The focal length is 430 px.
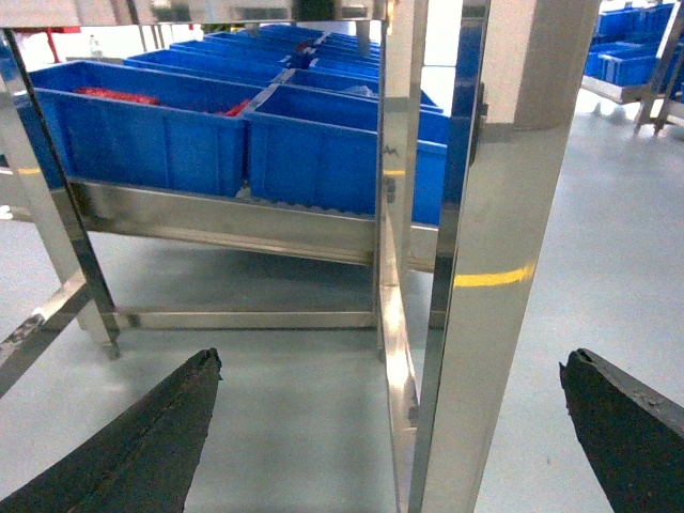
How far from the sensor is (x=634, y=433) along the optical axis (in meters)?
0.077

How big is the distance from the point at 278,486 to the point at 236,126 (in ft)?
2.064

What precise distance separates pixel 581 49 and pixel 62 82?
1.145 metres

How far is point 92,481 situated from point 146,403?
0.061ft

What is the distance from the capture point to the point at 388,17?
0.603 m

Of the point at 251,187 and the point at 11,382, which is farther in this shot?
the point at 251,187

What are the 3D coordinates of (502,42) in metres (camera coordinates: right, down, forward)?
(0.053, -0.078, 0.149)

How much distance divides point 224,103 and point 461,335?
1.054 metres

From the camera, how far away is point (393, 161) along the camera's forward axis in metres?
0.706

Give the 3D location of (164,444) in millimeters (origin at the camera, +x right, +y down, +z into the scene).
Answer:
(-34, 33, 79)

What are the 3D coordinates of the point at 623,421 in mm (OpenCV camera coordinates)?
(51, 29, 79)

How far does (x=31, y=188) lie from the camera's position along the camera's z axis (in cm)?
70.3

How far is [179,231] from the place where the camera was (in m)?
0.875

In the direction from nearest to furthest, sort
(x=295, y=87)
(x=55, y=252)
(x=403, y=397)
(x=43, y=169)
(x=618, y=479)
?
1. (x=618, y=479)
2. (x=403, y=397)
3. (x=43, y=169)
4. (x=55, y=252)
5. (x=295, y=87)

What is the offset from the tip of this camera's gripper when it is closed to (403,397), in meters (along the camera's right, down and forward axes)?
(0.064, 0.159, 0.486)

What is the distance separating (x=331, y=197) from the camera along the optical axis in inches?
35.29

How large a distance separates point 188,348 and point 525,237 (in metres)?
0.871

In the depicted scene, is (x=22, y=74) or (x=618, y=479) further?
(x=22, y=74)

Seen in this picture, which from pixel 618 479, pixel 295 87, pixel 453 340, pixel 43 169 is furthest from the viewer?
pixel 295 87

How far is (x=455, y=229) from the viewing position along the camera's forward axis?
18.8 cm

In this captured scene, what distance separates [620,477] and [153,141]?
89.8cm

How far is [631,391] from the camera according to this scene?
0.080m

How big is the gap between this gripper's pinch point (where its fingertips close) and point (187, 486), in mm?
50

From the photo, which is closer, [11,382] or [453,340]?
[453,340]

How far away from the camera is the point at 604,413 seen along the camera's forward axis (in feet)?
0.275

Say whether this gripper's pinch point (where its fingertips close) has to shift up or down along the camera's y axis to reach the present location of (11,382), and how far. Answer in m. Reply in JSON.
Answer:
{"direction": "down", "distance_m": 0.148}

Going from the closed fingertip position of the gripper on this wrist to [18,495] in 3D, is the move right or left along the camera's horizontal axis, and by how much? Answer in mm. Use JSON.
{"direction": "left", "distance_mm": 57}
